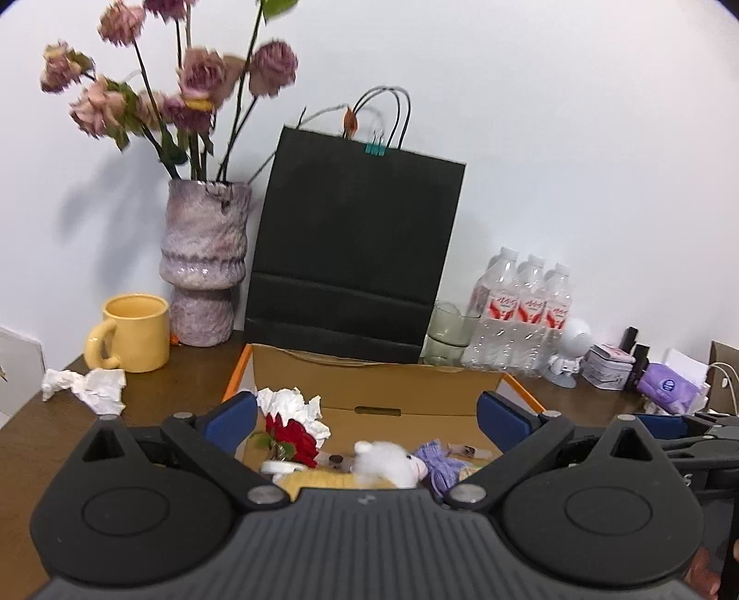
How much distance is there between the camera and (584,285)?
61.9 cm

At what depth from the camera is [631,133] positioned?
51.6cm

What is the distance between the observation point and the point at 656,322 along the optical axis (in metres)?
0.674

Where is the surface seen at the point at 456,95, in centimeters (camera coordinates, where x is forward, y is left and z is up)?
(48.6, -14.8, 35.8)

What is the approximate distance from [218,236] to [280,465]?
0.308m

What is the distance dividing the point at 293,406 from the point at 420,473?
0.141m

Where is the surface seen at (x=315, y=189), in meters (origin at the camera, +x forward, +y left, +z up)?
(0.423, 0.067, 0.154)

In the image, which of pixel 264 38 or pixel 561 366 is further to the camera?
pixel 561 366

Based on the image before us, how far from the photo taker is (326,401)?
39.8 centimetres

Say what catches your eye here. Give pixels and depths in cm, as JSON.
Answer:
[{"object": "open cardboard box", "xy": [379, 383], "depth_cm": 40.2}, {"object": "yellow mug", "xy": [132, 333], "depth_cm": 34.4}, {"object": "white plush toy", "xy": [388, 464], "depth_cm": 25.8}, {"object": "black paper bag", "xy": [356, 249], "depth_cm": 44.8}, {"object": "crumpled tissue", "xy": [88, 388], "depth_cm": 28.2}, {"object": "red flower", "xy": [293, 439], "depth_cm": 26.2}]

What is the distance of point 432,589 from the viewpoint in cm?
3.6

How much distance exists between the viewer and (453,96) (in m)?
0.487

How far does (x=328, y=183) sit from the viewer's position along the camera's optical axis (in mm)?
423

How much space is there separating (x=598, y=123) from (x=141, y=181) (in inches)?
34.73

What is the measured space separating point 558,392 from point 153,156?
0.855 meters

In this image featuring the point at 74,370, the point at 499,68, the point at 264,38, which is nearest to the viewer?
the point at 74,370

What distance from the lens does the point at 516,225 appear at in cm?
56.8

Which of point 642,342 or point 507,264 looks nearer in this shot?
point 507,264
